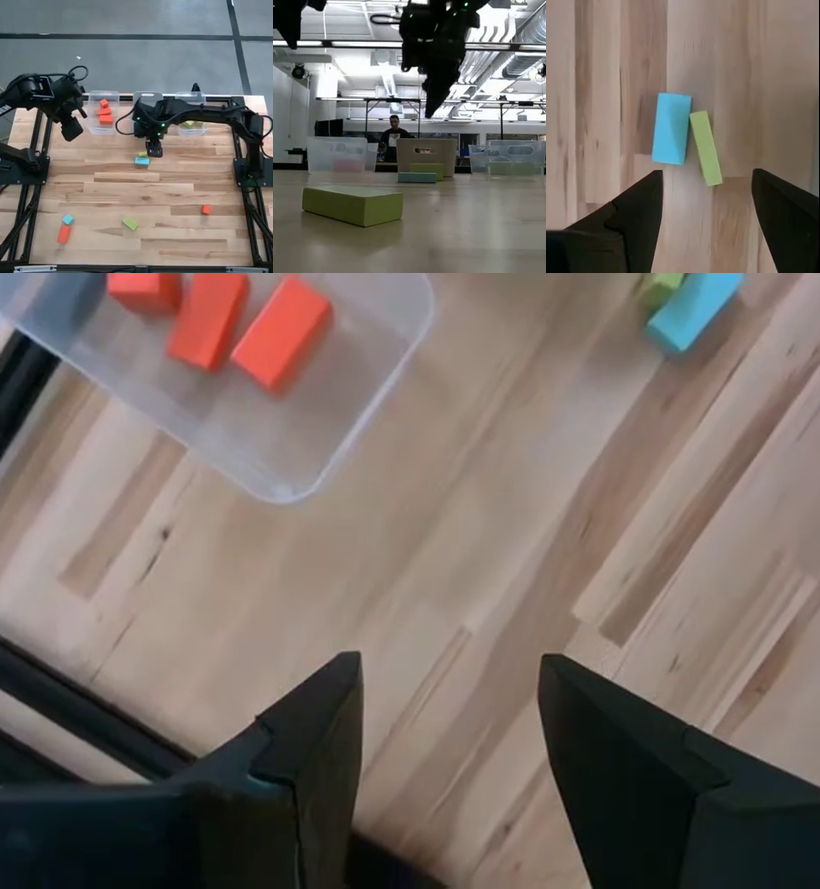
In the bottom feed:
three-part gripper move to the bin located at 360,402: Left: 0.046 metres / up: 0.045 metres / forward: 0.274 metres
